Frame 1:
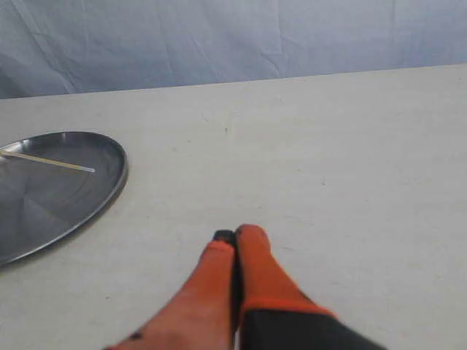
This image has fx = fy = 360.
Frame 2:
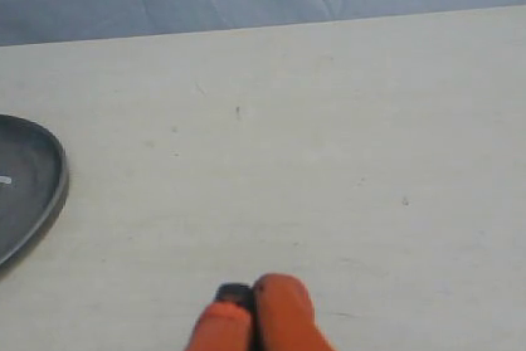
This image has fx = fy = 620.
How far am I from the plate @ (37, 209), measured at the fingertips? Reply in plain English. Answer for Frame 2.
350 millimetres away.
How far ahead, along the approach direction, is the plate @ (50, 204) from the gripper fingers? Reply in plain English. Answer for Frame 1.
289 millimetres ahead.
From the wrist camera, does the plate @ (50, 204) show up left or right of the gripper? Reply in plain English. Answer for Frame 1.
For the plate @ (50, 204), it's left.
